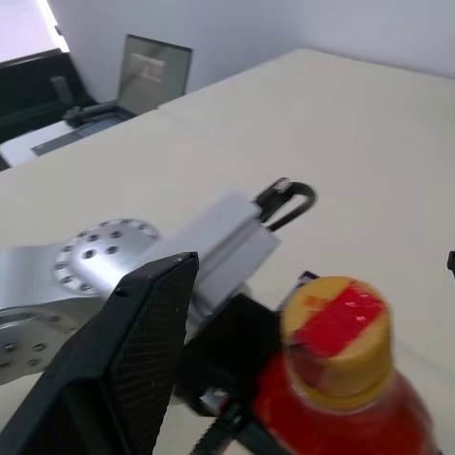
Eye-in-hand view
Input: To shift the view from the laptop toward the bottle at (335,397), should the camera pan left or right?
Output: right
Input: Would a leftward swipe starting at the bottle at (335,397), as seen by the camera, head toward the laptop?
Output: yes
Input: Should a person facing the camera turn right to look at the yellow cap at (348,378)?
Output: no
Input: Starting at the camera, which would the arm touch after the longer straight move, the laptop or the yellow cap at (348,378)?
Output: the laptop
